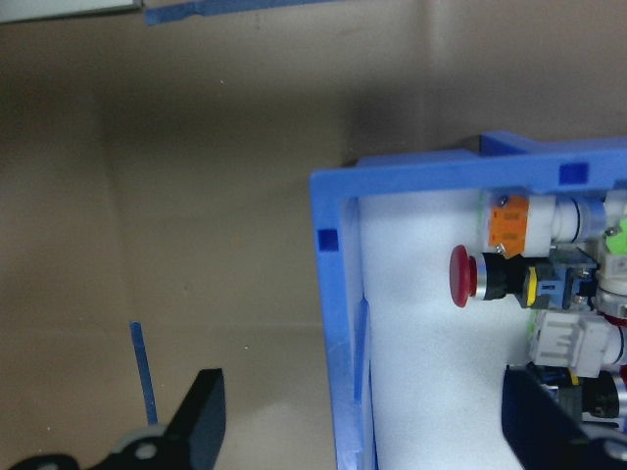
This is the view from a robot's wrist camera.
Can you see whether the spot at <130, 80> or the red mushroom-cap switch at <462, 275> is farther from the camera?
=> The spot at <130, 80>, I'd say.
What depth does the camera see the white liner at <420, 343> at?
=> Approximately 29.8 cm.
What depth does the camera see the spot at <82, 400> at?
=> About 37.8 cm.
How far is the spot at <468, 357> from where the picture was taken?
=> Somewhere near 29.6 cm.
What is the Euclidean distance between the red mushroom-cap switch at <462, 275> and the white liner at <420, 343>?
=> Roughly 7.1 cm in a straight line.
what depth is the spot at <193, 138> at
=> I'd say 30.9 cm.
How far does the camera sit from the spot at <425, 56>?
=> Around 27.7 cm.
